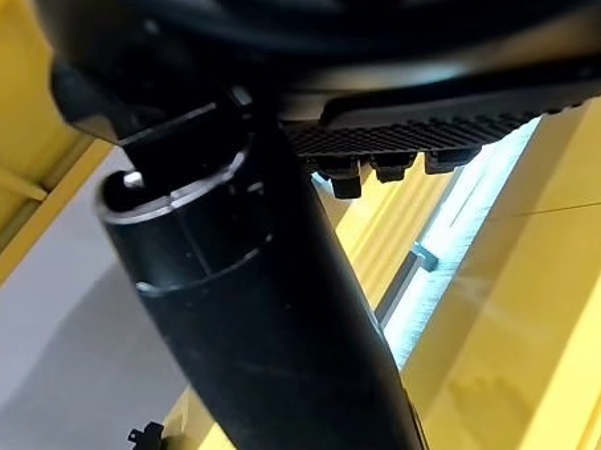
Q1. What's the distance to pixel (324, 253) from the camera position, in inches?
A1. 2.9 inches.

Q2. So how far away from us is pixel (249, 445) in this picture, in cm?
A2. Depth: 8.0 centimeters.

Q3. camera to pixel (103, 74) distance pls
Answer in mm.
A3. Looks like 59 millimeters.

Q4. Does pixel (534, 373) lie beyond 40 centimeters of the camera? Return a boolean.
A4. true

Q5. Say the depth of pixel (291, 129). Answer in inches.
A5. 2.8 inches.

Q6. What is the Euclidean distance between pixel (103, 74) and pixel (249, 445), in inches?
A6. Roughly 2.7 inches in a straight line.

